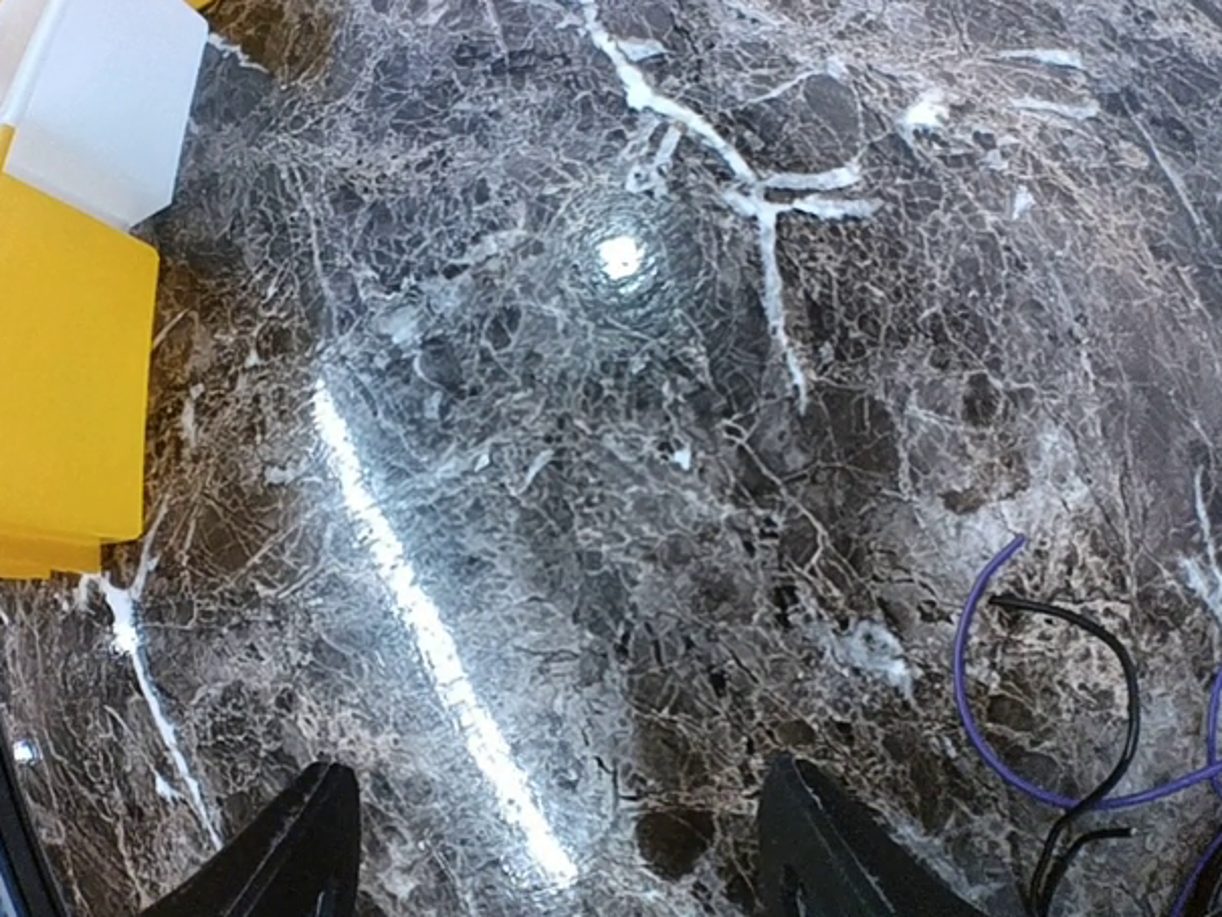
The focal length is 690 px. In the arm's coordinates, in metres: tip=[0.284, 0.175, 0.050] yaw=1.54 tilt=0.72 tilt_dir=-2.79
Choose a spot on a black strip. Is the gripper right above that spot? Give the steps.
Black strip: at (21, 861)
Going straight down, the gripper lands at: (623, 746)
Gap right in the image ≈ -0.256 m
Gap up in the image ≈ -0.098 m
Image right, in the arm's axes = (cos(yaw), sin(yaw)) = (cos(1.54), sin(1.54)) = (0.031, 1.000)
Image up, in the arm's axes = (-sin(yaw), cos(yaw)) = (-1.000, 0.031)
Move = gap right × image right + gap up × image up = -0.256 × (0.031, 1.000) + (-0.098) × (-1.000, 0.031) = (0.090, -0.259) m
New position = tip + move = (0.284, 0.175) + (0.090, -0.259) = (0.374, -0.084) m
Distance to move = √(0.090² + (-0.259)²) = 0.274 m
Lined up (within 0.02 m)? 0.274 ≥ 0.02, so no
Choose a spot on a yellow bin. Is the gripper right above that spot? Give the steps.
Yellow bin: at (39, 291)
Going straight down, the gripper lands at: (623, 746)
Gap right in the image ≈ -0.153 m
Gap up in the image ≈ 0.108 m
Image right, in the arm's axes = (cos(yaw), sin(yaw)) = (cos(1.54), sin(1.54)) = (0.031, 1.000)
Image up, in the arm's axes = (-sin(yaw), cos(yaw)) = (-1.000, 0.031)
Move = gap right × image right + gap up × image up = -0.153 × (0.031, 1.000) + 0.108 × (-1.000, 0.031) = (-0.113, -0.150) m
New position = tip + move = (0.284, 0.175) + (-0.113, -0.150) = (0.171, 0.025) m
Distance to move = √((-0.113)² + (-0.150)²) = 0.188 m
Lined up (within 0.02 m)? 0.188 ≥ 0.02, so no
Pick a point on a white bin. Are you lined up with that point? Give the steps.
White bin: at (83, 59)
Going straight down, the gripper lands at: (623, 746)
Gap right in the image ≈ -0.161 m
Gap up in the image ≈ 0.194 m
Image right, in the arm's axes = (cos(yaw), sin(yaw)) = (cos(1.54), sin(1.54)) = (0.031, 1.000)
Image up, in the arm's axes = (-sin(yaw), cos(yaw)) = (-1.000, 0.031)
Move = gap right × image right + gap up × image up = -0.161 × (0.031, 1.000) + 0.194 × (-1.000, 0.031) = (-0.199, -0.155) m
New position = tip + move = (0.284, 0.175) + (-0.199, -0.155) = (0.085, 0.020) m
Distance to move = √((-0.199)² + (-0.155)²) = 0.252 m
Lined up (within 0.02 m)? 0.252 ≥ 0.02, so no
